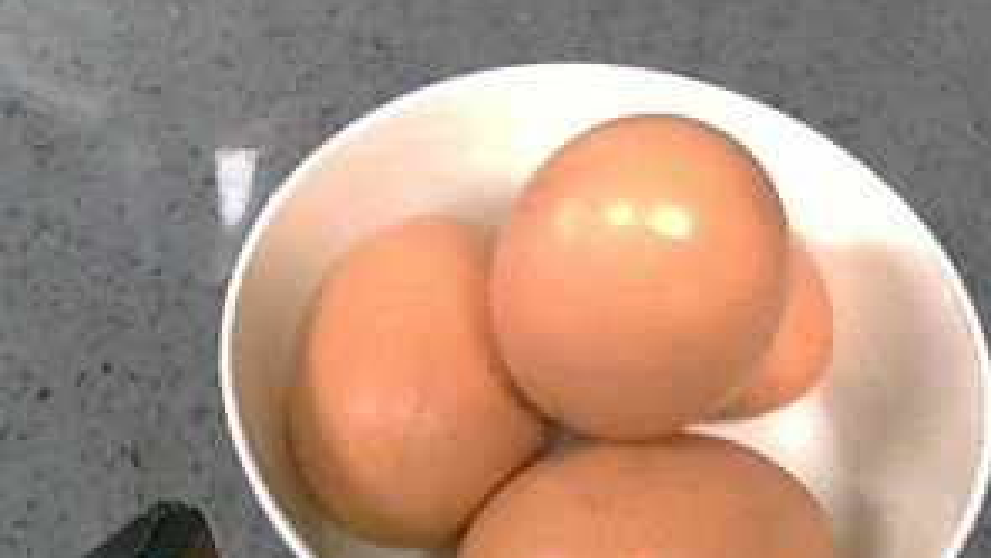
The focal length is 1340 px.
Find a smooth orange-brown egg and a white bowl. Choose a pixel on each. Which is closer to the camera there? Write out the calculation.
Smooth orange-brown egg: pixel (643, 240), depth ≈ 17.6 cm
White bowl: pixel (891, 442), depth ≈ 22.9 cm
Comparison: 17.6 < 22.9
Closer to the camera: smooth orange-brown egg
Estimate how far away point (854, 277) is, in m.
0.237
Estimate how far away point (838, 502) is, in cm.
23.8
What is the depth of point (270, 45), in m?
0.306
